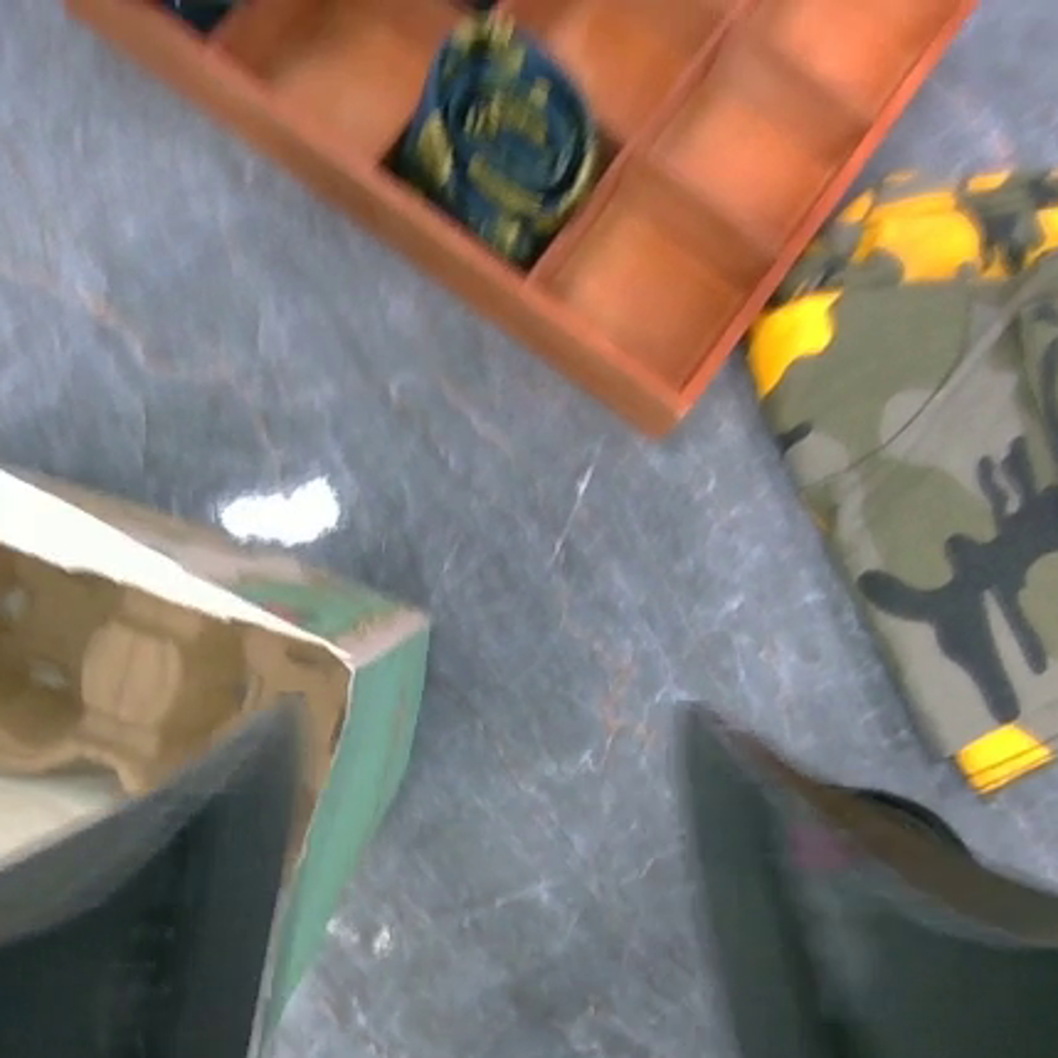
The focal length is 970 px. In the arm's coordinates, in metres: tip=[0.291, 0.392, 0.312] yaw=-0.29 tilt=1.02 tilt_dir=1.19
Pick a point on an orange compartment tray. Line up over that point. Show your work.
Orange compartment tray: pixel (741, 109)
Spot straight below the gripper: (402, 734)
Offset right in the image ≈ 0.164 m
Offset up in the image ≈ 0.310 m
Image right, in the arm's axes = (cos(yaw), sin(yaw)) = (cos(-0.29), sin(-0.29)) = (0.958, -0.286)
Image up, in the arm's axes = (-sin(yaw), cos(yaw)) = (0.286, 0.958)
Move = offset right · image right + offset up · image up = 0.164 · (0.958, -0.286) + 0.310 · (0.286, 0.958) = (0.246, 0.250) m
Target = tip + move = (0.291, 0.392) + (0.246, 0.250) = (0.537, 0.642) m
Distance to move = √(0.246² + 0.250²) = 0.351 m
Lined up before moving (within 0.02 m)? 0.351 ≥ 0.02, so no
